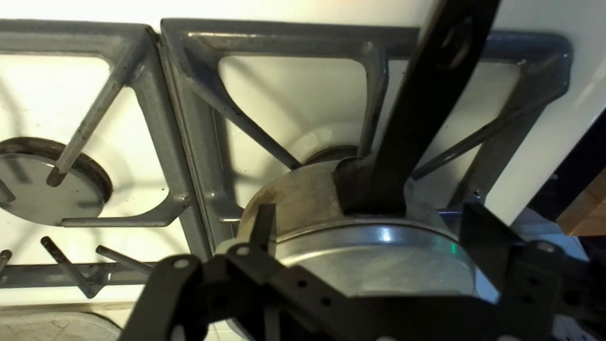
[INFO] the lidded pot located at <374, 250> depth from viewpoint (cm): 16.2
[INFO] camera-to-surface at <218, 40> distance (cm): 18.0
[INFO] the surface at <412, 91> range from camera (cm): 10.9
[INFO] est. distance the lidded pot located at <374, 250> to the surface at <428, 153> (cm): 13.7
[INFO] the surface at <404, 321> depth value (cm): 8.3
